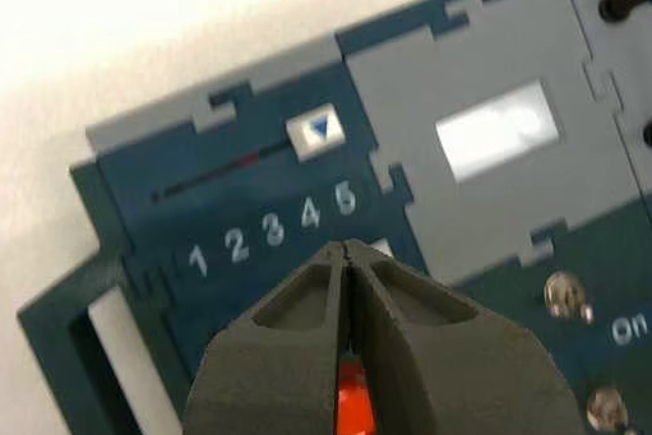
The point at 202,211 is 3.4 inches above the table.
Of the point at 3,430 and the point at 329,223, the point at 329,223 is higher.
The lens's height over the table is 11.6 inches.
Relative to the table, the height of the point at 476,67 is 3.4 inches.
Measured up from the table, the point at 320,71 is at 3.4 inches.
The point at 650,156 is 3.4 inches above the table.
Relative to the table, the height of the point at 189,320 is 3.4 inches.
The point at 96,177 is 3.4 inches above the table.
